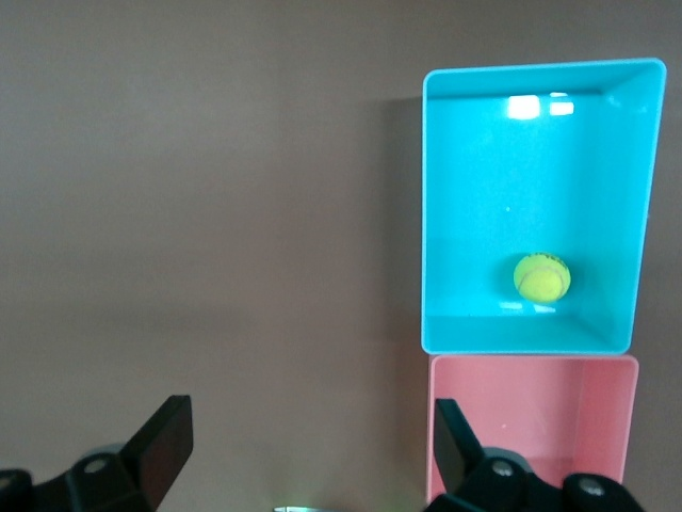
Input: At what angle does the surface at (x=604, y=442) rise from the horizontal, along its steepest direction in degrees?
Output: 85
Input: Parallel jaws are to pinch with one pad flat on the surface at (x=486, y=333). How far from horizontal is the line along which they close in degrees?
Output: 4
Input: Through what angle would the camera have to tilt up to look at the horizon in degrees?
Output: 77
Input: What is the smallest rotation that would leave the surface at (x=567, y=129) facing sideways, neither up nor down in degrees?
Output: 89
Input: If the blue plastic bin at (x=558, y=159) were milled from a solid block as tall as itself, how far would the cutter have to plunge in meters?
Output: 0.092
